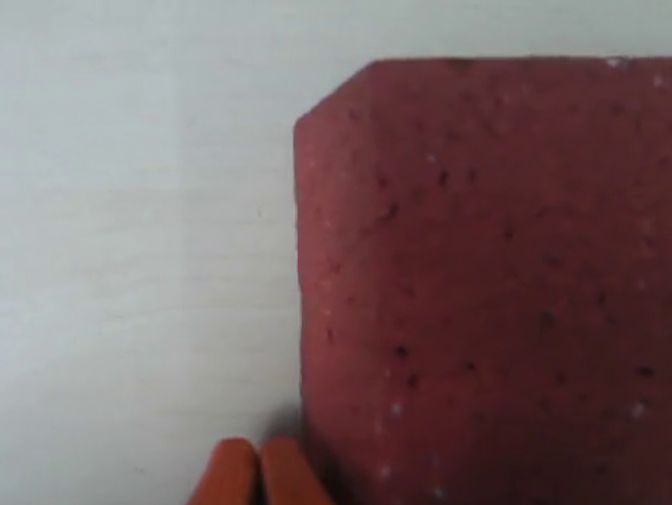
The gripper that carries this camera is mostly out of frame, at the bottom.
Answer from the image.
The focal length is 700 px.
Is the speckled brick less than 2.6 centimetres away from the gripper tips or not? Reply YES or NO.
NO
